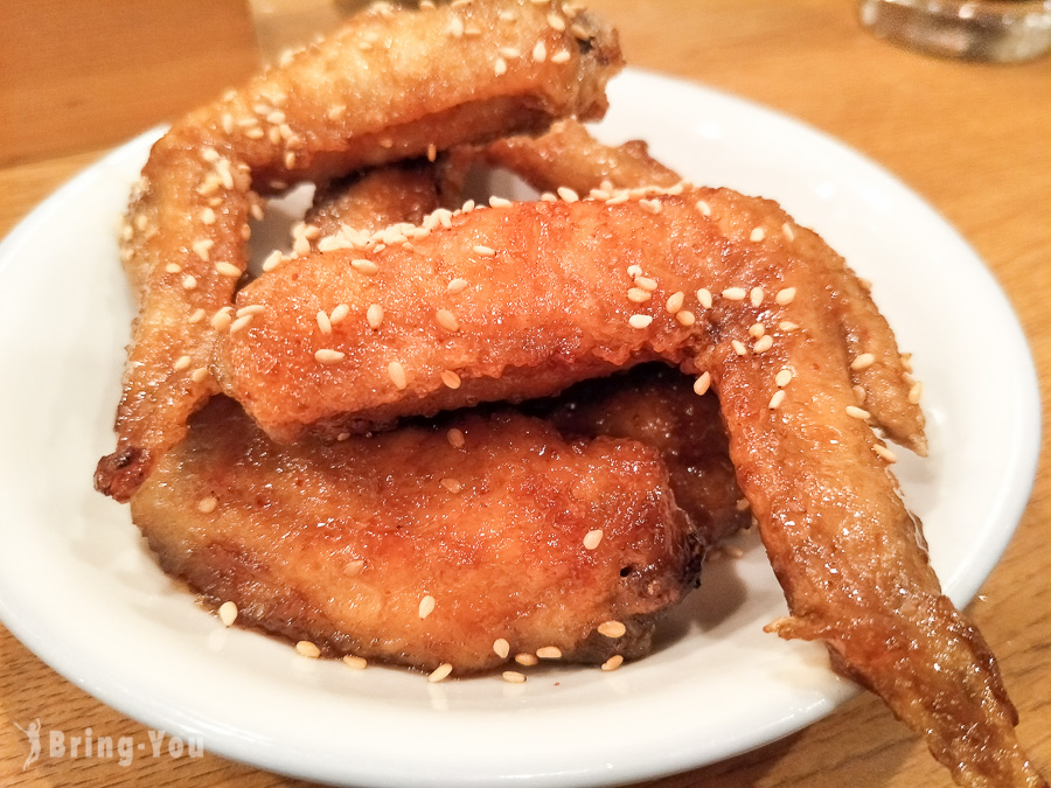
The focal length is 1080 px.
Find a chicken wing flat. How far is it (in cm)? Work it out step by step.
Position in the image: (426, 538)
Endpoints: (132, 510), (697, 562)
Apparent size = √((697 − 132)² + (562 − 510)²) = 567 px
Real size ≈ 8.0 cm
Distance from the camera = focal length × real size / apparent size = 1080 × 8.0 / 567 = 15.2 cm
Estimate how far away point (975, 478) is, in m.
0.156
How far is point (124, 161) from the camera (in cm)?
20.2
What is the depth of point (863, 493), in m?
0.142
